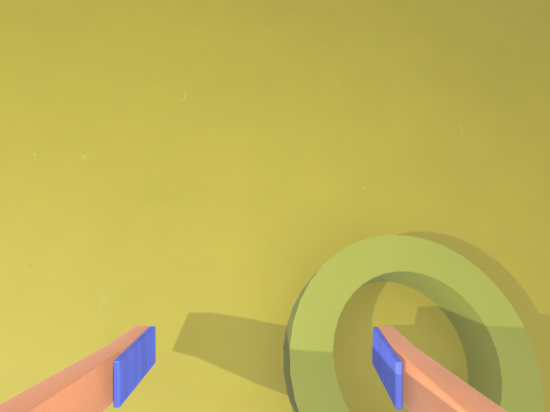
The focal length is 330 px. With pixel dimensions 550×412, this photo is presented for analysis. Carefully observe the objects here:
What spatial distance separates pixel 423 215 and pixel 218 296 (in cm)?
13.0

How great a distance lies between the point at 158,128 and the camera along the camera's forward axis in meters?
0.21

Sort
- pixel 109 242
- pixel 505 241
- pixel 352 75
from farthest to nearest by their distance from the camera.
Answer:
1. pixel 352 75
2. pixel 505 241
3. pixel 109 242

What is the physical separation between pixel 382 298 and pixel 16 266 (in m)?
0.19

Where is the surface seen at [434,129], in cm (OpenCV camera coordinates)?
(11.4, -5.5, 23.0)

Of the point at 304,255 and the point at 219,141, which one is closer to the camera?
the point at 304,255

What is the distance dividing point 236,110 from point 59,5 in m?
0.16

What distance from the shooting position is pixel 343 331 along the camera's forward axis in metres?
0.17

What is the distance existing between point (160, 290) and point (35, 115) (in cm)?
13.7

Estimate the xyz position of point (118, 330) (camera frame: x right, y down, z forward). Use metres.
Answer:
(-0.074, 0.059, 0.159)

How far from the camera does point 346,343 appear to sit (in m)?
0.17

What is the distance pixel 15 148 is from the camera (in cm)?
19.3

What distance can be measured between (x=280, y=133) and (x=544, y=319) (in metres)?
0.19

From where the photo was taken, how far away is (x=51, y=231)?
175 millimetres

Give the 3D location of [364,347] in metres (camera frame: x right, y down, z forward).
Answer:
(0.045, 0.071, 0.165)

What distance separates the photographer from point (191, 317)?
0.16m

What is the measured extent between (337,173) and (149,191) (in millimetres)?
113

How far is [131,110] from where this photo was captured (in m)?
0.21

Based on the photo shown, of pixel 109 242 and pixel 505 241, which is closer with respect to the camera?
pixel 109 242

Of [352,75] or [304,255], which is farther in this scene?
[352,75]

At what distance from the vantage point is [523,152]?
0.749 feet

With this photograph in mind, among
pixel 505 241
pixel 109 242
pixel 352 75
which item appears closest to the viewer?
pixel 109 242

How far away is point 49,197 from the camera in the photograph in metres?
0.18
